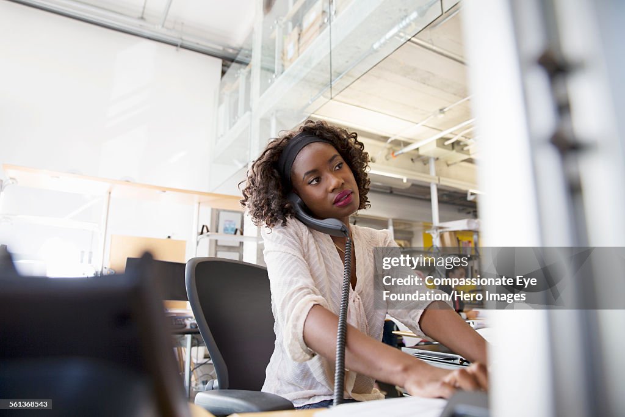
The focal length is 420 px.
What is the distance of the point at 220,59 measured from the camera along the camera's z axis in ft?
23.6

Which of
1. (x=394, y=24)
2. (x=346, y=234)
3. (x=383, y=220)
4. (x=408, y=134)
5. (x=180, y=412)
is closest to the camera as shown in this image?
(x=180, y=412)

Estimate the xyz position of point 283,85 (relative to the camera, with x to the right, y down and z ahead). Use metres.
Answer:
(-0.28, -1.21, 4.08)

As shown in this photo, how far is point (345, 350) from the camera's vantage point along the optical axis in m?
0.65

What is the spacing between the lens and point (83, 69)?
6.06 metres

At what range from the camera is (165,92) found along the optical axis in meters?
6.52

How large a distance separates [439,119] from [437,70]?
4.50 ft

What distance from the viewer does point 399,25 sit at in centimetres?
309

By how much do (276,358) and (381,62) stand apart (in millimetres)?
4429

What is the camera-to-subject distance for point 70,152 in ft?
18.7

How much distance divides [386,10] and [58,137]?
15.8 feet

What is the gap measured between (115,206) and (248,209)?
526cm

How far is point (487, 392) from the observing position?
332 mm

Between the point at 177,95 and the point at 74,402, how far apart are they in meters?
6.89

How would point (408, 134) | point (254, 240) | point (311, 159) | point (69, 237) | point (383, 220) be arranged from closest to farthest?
point (311, 159)
point (254, 240)
point (69, 237)
point (408, 134)
point (383, 220)

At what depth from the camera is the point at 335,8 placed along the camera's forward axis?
3406 millimetres

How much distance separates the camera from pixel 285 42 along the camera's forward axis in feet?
13.9

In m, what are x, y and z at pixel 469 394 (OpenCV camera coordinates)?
(0.13, 0.15, 0.34)

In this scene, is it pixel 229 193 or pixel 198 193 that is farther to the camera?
pixel 229 193

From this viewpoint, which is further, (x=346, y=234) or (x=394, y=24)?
(x=394, y=24)

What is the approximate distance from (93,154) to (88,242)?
4.28ft

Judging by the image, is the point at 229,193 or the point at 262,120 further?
the point at 229,193

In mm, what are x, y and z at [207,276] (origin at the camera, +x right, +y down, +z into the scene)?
(-286, 187, 1141)
